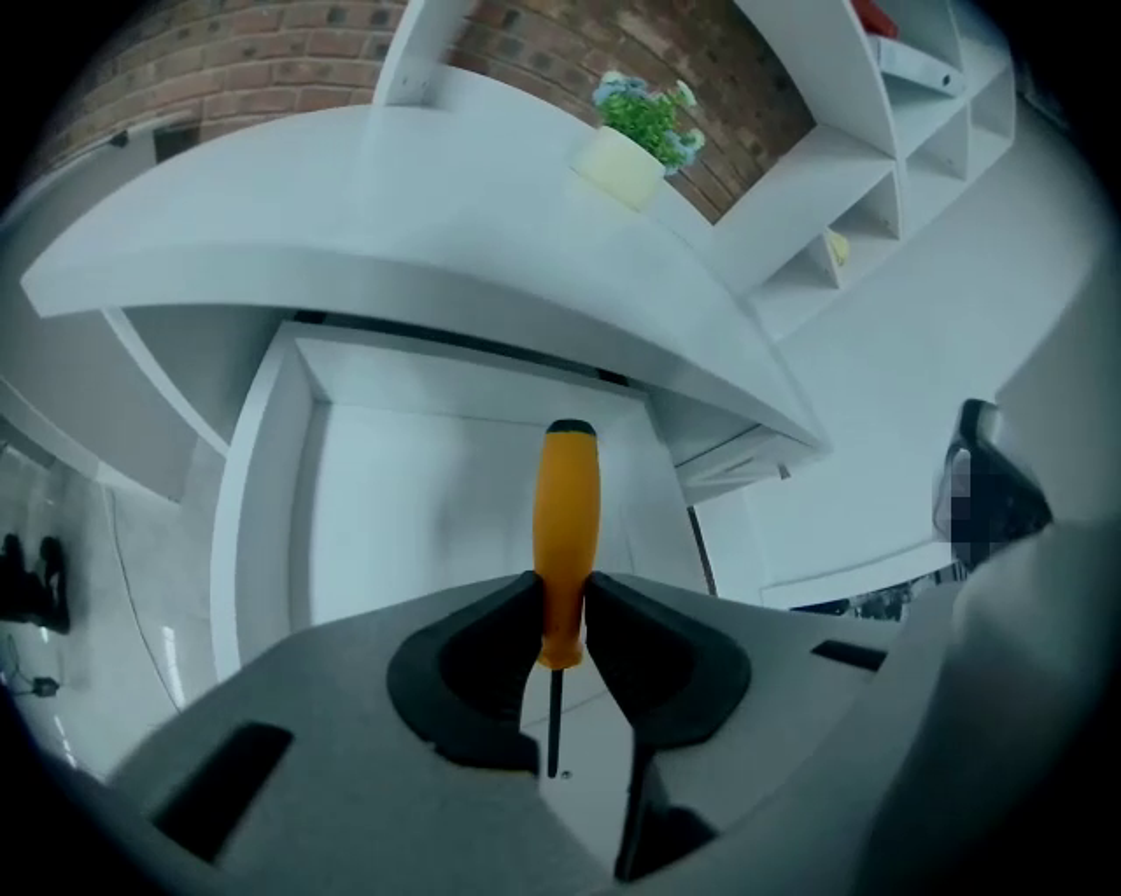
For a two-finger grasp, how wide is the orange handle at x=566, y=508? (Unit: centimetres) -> approximately 2.4 centimetres
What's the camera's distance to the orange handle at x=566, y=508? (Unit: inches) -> approximately 3.8 inches
